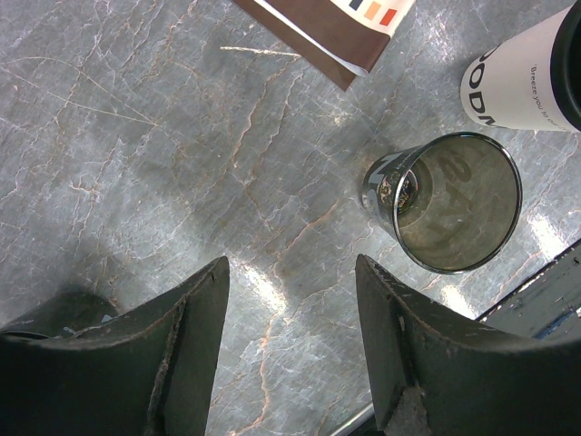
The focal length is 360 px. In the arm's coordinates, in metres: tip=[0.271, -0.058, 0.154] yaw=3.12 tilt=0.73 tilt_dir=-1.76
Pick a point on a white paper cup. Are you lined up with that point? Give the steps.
White paper cup: pixel (523, 85)
Going straight down, the gripper lands at: (267, 213)
Offset right in the image ≈ 0.165 m
Offset up in the image ≈ 0.091 m
Image right, in the arm's axes = (cos(yaw), sin(yaw)) = (cos(3.12), sin(3.12)) = (-1.000, 0.022)
Image up, in the arm's axes = (-sin(yaw), cos(yaw)) = (-0.022, -1.000)
Move = offset right × image right + offset up × image up = 0.165 × (-1.000, 0.022) + 0.091 × (-0.022, -1.000) = (-0.167, -0.087) m
New position = tip + move = (0.271, -0.058) + (-0.167, -0.087) = (0.104, -0.145) m
Length of the move = √((-0.167)² + (-0.087)²) = 0.188 m
Lined up (within 0.02 m)? 0.188 ≥ 0.02, so no
